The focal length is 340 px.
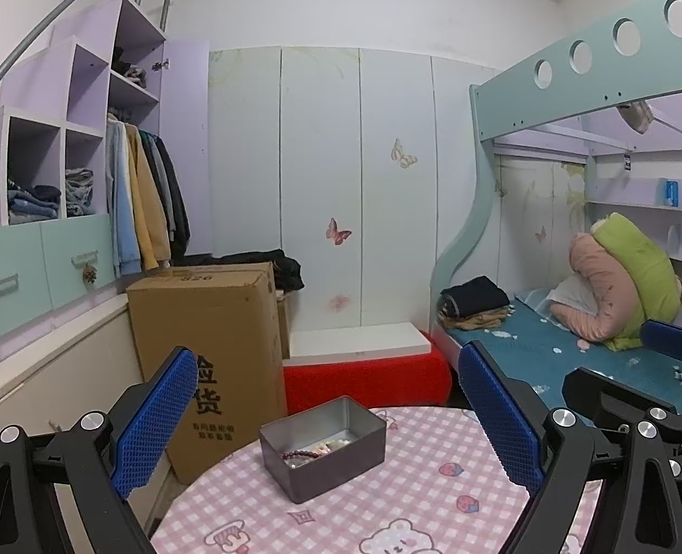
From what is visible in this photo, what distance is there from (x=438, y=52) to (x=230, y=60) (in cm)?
112.4

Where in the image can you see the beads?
(301, 455)

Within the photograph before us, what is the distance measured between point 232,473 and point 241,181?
141.1 centimetres

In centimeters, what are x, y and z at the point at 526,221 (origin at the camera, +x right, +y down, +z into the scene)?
(109.7, -31.1, 175.7)

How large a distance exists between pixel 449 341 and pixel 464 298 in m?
0.216

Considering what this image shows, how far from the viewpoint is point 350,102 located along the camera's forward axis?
1525mm

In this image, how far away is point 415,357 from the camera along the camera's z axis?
146.8cm

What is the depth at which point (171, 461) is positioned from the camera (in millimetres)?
1047

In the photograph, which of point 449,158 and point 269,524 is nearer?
point 269,524

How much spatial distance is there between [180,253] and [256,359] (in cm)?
72.5

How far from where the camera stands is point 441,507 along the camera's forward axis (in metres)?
0.323

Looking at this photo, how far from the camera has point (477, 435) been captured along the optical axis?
1.470ft

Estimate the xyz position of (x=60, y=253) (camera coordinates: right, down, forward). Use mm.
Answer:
(-773, -53, 697)

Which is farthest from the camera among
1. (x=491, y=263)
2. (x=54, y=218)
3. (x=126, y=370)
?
(x=491, y=263)

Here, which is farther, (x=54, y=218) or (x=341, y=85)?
(x=341, y=85)

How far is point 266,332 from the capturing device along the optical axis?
99.9cm

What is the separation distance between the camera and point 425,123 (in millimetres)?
1587

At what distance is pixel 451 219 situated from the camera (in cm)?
171.1
